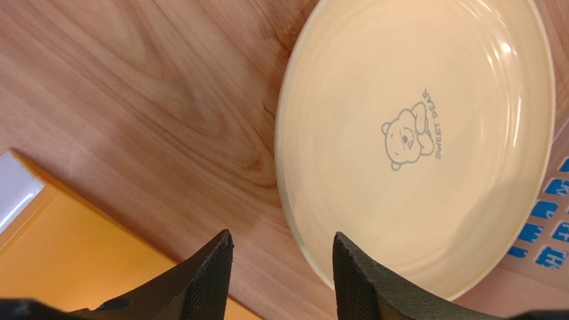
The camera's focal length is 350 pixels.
How far off is the tan plate seen at <415, 116> from the hand's fingertips? -> approximately 119 millimetres
How far off is the organizer seen at <563, 253> from the hand's fingertips? -> approximately 188 millimetres
